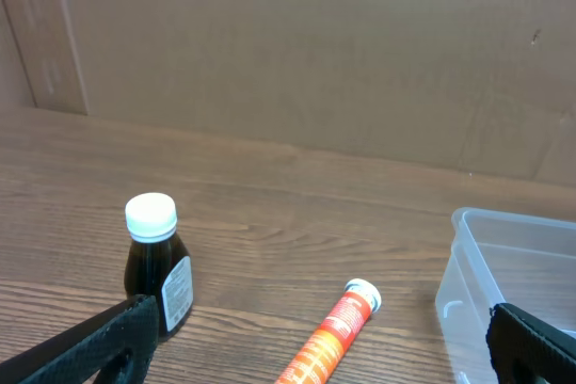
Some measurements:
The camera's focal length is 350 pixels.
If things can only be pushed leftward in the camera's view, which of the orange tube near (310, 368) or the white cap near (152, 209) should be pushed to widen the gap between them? The white cap.
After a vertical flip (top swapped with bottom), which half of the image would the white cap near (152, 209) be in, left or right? Left.
